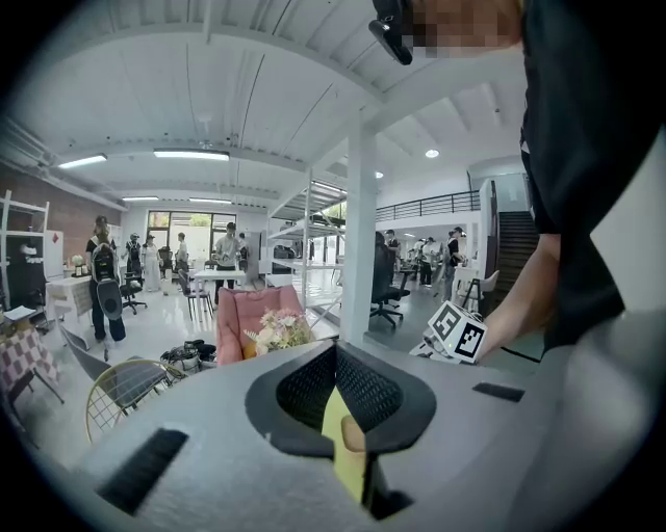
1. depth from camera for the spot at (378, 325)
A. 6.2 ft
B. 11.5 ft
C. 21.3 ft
A.
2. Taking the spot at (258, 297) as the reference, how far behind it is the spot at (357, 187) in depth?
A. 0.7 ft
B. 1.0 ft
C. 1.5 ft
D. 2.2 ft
B.
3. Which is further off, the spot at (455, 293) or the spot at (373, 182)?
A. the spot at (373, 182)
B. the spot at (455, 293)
B.
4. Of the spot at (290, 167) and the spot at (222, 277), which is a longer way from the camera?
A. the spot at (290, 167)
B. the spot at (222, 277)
A.
